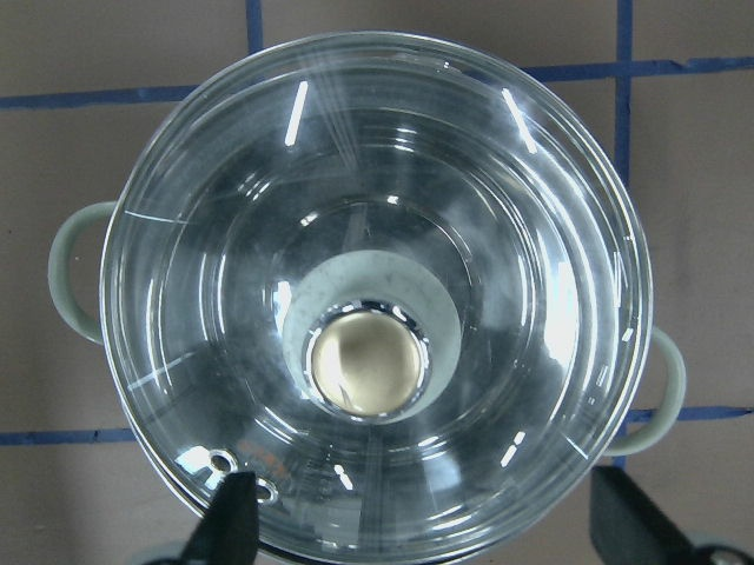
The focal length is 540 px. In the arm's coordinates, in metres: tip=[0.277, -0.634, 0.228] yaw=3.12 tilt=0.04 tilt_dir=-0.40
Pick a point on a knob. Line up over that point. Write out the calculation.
Knob: at (366, 366)
Where the gripper would land: (408, 339)
Offset right in the image ≈ -0.017 m
Offset up in the image ≈ 0.029 m (measured in the arm's xy plane; from this camera angle, the point appears below the landing spot)
Image right, in the arm's axes = (cos(yaw), sin(yaw)) = (cos(3.12), sin(3.12)) = (-1.000, 0.022)
Image up, in the arm's axes = (-sin(yaw), cos(yaw)) = (-0.022, -1.000)
Move = offset right * image right + offset up * image up = -0.017 * (-1.000, 0.022) + 0.029 * (-0.022, -1.000) = (0.016, -0.029) m
New position = tip + move = (0.277, -0.634) + (0.016, -0.029) = (0.293, -0.663) m
Distance to move = sqrt(0.016^2 + (-0.029)^2) = 0.033 m
Lined up before the move (within 0.02 m)? 0.033 >= 0.02, so no
